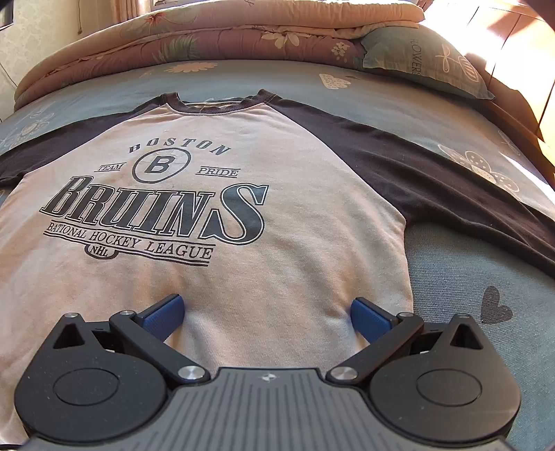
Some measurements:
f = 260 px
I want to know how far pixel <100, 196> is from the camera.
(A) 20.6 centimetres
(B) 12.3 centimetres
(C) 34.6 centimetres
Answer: A
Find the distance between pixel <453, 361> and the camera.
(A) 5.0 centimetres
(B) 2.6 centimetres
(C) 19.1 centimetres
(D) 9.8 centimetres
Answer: A
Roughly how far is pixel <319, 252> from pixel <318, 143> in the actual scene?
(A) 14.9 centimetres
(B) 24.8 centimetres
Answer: A
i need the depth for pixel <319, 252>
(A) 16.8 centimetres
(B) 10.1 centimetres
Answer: A
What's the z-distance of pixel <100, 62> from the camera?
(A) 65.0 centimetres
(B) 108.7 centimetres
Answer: A
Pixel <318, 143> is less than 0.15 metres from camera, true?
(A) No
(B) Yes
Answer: A
